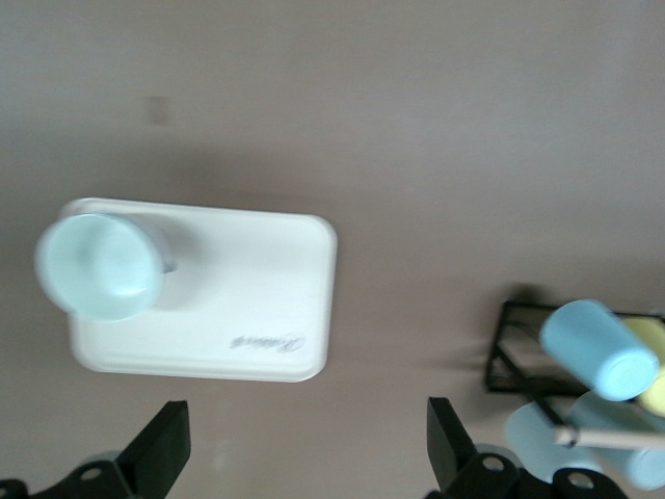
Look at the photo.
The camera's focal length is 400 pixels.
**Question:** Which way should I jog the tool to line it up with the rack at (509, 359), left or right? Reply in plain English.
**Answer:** To line up with the rack at (509, 359), the gripper must shift right.

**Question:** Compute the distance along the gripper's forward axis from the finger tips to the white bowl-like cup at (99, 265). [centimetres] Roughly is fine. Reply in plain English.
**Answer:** To be level with the white bowl-like cup at (99, 265), the gripper must still advance 30 centimetres.

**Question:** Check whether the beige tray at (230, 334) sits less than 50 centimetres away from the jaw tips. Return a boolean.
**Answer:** True

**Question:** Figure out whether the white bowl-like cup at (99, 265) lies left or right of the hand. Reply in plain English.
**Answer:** Relative to the gripper, the white bowl-like cup at (99, 265) is on the left.

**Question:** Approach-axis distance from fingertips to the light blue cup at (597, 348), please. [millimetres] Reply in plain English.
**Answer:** Looking down the gripper's axis, the fingertips are behind the light blue cup at (597, 348) by 205 millimetres.

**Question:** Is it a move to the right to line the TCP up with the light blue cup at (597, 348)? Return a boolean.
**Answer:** True

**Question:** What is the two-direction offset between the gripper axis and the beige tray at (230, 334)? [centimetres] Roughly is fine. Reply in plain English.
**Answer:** In the gripper's own frame, pointing the fingers straight at the beige tray at (230, 334) calls for a shift of 12 centimetres to the left and 7 centimetres down.

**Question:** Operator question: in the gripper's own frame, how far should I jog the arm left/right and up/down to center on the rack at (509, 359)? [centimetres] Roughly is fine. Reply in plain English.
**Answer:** To line the gripper up with the rack at (509, 359) in its own frame, it should move 22 centimetres to the right and 10 centimetres down.

